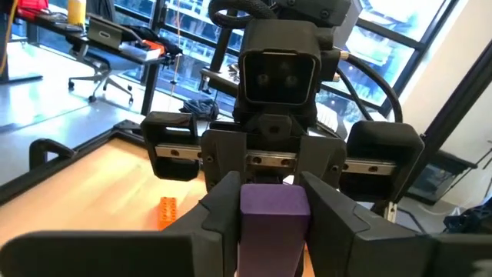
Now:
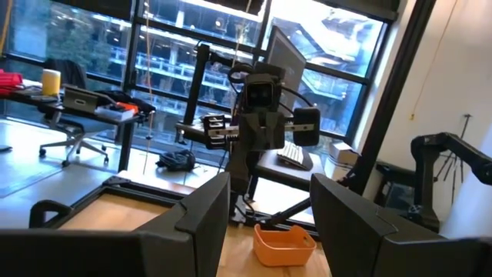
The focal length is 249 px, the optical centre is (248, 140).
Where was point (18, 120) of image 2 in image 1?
[50, 49]
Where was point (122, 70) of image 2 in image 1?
[152, 6]
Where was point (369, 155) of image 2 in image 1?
[436, 137]
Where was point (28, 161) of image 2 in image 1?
[58, 92]
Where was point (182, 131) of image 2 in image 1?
[207, 79]
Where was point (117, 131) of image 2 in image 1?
[143, 72]
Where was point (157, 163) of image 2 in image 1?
[180, 109]
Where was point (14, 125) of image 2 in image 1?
[46, 54]
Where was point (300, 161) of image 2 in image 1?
[334, 129]
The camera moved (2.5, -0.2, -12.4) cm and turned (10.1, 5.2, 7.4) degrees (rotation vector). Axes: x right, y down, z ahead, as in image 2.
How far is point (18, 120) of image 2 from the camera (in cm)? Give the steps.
Match in image 1: (50, 49)
Lens distortion: small
With the camera's turn undone = (50, 49) rotated by (-10.1, -5.2, -7.4) degrees = (11, 119)
Parallax in x = 11 - 18 = -7 px, too small to triangulate
Depth by eye ≈ 341.0 cm
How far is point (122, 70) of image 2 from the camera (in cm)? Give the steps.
Match in image 1: (152, 6)
Lens distortion: small
With the camera's turn undone = (152, 6) rotated by (-10.1, -5.2, -7.4) degrees = (120, 68)
Parallax in x = 120 - 122 = -2 px, too small to triangulate
Depth by eye ≈ 343.6 cm
